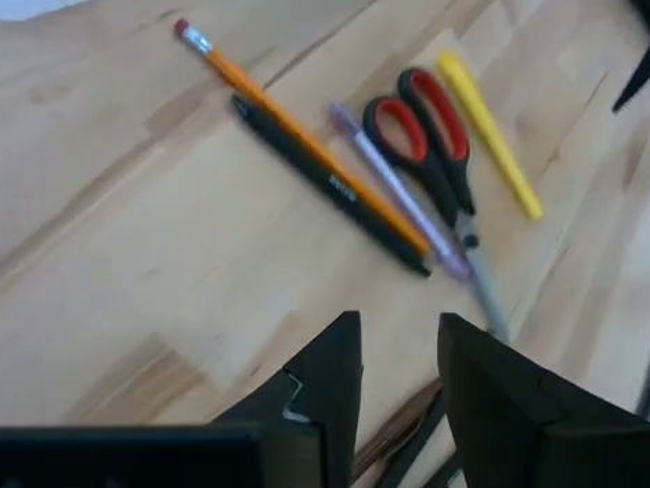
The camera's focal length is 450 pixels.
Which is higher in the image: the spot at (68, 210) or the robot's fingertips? the spot at (68, 210)
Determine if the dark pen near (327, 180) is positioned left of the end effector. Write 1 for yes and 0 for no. 1
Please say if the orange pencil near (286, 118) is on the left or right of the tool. left
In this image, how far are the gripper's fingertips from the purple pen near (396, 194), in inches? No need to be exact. 7 inches
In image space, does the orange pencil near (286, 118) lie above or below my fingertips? above
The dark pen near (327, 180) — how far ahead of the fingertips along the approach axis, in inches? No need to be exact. 6 inches
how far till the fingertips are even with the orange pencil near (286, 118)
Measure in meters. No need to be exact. 0.16 meters
